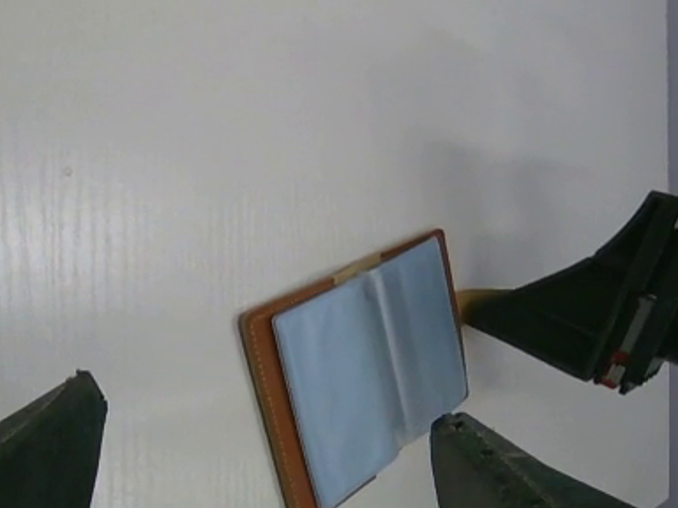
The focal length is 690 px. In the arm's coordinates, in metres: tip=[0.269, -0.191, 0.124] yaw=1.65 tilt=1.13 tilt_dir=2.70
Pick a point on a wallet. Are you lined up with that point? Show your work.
Wallet: pixel (354, 355)
Spot straight below the gripper: (32, 407)
Gap right in the image ≈ 0.149 m
Gap up in the image ≈ 0.016 m
Image right, in the arm's axes = (cos(yaw), sin(yaw)) = (cos(1.65), sin(1.65)) = (-0.079, 0.997)
Image up, in the arm's axes = (-sin(yaw), cos(yaw)) = (-0.997, -0.079)
Move = gap right × image right + gap up × image up = 0.149 × (-0.079, 0.997) + 0.016 × (-0.997, -0.079) = (-0.028, 0.147) m
Target = tip + move = (0.269, -0.191) + (-0.028, 0.147) = (0.241, -0.044) m
Length of the move = √((-0.028)² + 0.147²) = 0.150 m
Lined up (within 0.02 m)? 0.150 ≥ 0.02, so no
